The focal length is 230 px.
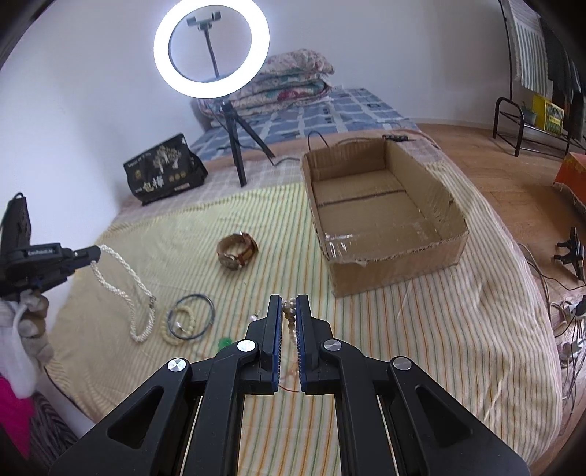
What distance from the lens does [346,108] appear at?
0.85m

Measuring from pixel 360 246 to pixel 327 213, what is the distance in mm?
84

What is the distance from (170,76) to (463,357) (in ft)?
2.21

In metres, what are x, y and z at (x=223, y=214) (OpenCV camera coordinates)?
(-0.122, -0.056, 0.412)

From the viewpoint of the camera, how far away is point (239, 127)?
0.95m

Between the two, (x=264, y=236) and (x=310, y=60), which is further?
(x=310, y=60)

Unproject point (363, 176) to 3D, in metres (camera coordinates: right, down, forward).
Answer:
(0.137, -0.122, 0.383)

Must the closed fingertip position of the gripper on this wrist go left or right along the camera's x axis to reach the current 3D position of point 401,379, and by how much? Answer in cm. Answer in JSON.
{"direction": "right", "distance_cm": 3.5}

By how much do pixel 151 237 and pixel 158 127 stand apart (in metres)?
0.68

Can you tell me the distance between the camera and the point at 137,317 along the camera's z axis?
0.29 metres

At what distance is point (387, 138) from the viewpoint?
48.9 cm

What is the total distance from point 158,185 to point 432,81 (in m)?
1.86

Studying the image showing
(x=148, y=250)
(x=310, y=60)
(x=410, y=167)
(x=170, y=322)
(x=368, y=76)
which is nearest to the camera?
(x=170, y=322)

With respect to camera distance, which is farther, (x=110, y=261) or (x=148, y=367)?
(x=110, y=261)

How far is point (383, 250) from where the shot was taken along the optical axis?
25.9 cm

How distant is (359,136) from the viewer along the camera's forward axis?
0.54 meters

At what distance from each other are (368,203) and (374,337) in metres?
0.21

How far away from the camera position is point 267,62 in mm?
860

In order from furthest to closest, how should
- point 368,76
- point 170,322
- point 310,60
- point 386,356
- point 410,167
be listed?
1. point 368,76
2. point 310,60
3. point 410,167
4. point 170,322
5. point 386,356

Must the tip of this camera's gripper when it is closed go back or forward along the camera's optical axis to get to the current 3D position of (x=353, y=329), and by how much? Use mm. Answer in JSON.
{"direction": "forward", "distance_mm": 84}

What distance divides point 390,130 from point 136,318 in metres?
0.75

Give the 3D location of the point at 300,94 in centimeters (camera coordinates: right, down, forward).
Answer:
(6.1, -77.6, 99.0)

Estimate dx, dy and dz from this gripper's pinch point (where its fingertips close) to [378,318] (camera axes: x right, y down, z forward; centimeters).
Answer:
(9.3, 4.1, 8.4)

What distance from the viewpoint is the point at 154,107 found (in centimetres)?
74.3

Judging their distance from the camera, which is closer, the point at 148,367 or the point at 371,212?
the point at 148,367

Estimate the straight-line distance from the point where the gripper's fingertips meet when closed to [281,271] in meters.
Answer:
0.16

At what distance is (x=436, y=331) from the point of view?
18.0cm
